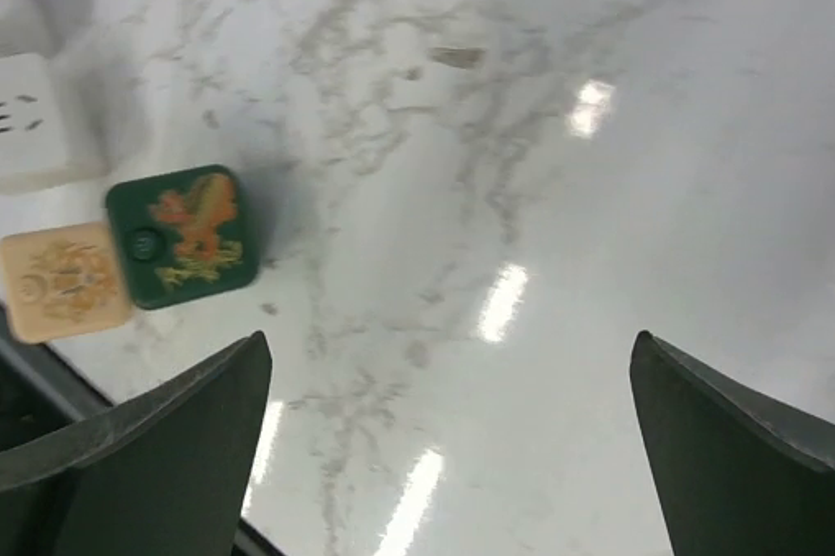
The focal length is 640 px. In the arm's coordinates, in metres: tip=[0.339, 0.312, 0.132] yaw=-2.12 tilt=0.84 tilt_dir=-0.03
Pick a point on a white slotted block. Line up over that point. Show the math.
White slotted block: pixel (9, 122)
Where the gripper would land: (597, 269)
Gap right in the image ≈ -0.288 m
Gap up in the image ≈ 0.065 m
Image right, in the arm's axes = (cos(yaw), sin(yaw)) = (cos(-2.12), sin(-2.12)) = (-0.522, -0.853)
Image up, in the arm's axes = (-sin(yaw), cos(yaw)) = (0.853, -0.522)
Move = gap right · image right + gap up · image up = -0.288 · (-0.522, -0.853) + 0.065 · (0.853, -0.522) = (0.206, 0.212) m
Target = tip + move = (0.339, 0.312) + (0.206, 0.212) = (0.545, 0.524) m
Length of the move = √(0.206² + 0.212²) = 0.296 m
Already lined up (within 0.02 m)? 0.296 ≥ 0.02, so no
